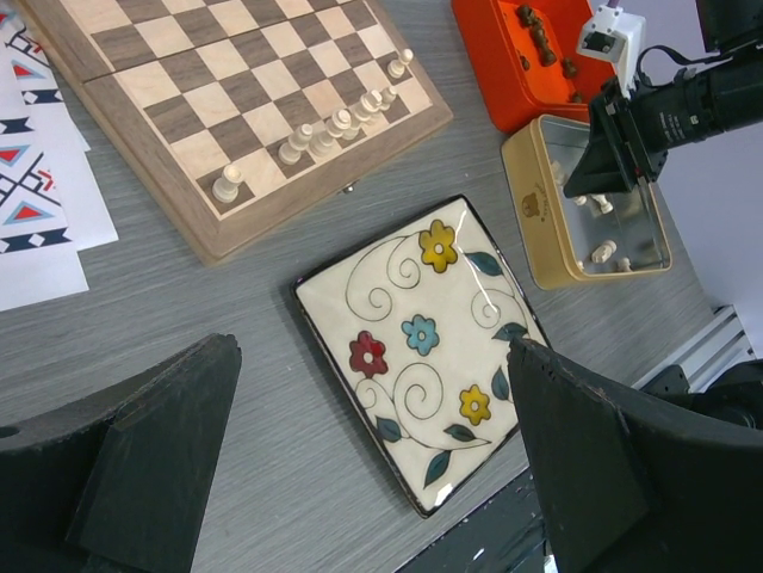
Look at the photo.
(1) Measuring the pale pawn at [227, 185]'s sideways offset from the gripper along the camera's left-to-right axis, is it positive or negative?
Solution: negative
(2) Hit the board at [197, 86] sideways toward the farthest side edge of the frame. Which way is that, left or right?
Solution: right
